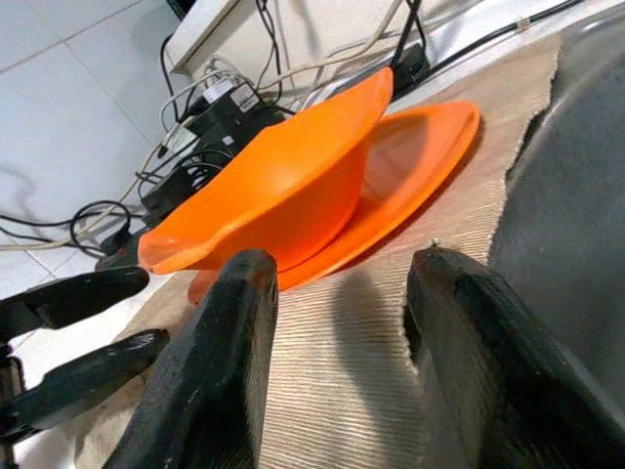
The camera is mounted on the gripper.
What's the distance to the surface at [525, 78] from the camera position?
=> 23.9 centimetres
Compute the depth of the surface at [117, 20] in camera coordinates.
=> 71.3 centimetres
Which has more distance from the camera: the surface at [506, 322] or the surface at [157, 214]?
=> The surface at [157, 214]
